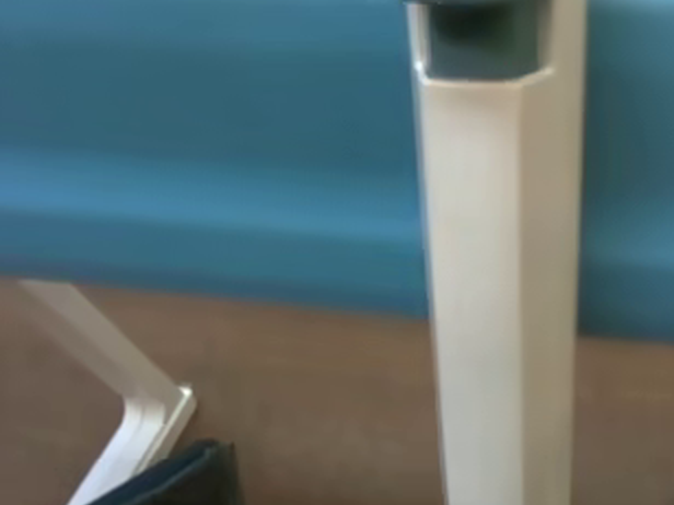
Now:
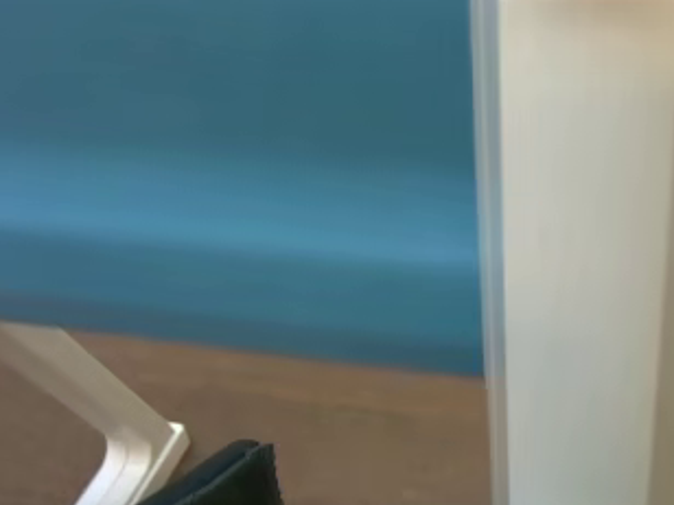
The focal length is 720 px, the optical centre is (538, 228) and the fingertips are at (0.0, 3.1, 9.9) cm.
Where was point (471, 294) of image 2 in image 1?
[416, 263]
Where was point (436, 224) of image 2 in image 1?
[387, 211]
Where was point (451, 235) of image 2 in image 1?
[398, 219]
